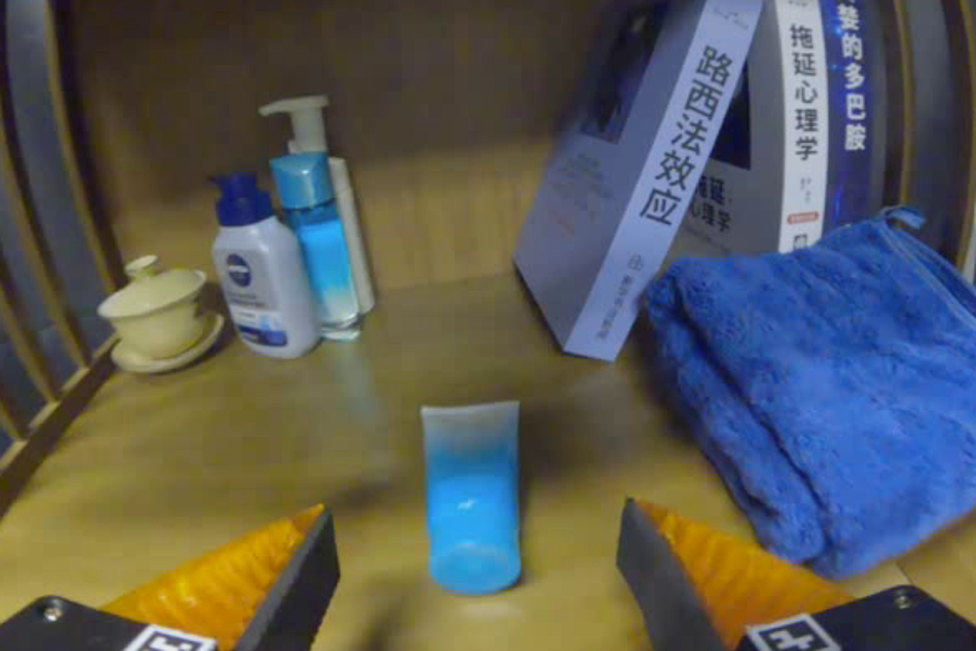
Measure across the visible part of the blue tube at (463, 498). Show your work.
Physical size ≈ 3.4 cm
Endpoints: (425, 499), (520, 497)
Size in the image = sqrt((520 - 425)^2 + (499 - 497)^2) = 95 px
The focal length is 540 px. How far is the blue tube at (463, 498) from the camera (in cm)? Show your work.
Distance from the camera = focal length * physical size / size in the image = 540 * 3.4 / 95 = 19.3 cm
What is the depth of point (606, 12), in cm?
35.2
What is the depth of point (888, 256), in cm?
22.2
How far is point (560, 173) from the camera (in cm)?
37.2
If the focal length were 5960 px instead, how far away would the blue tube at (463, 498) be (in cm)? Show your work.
Distance from the camera = focal length * physical size / size in the image = 5960 * 3.4 / 95 = 213.3 cm
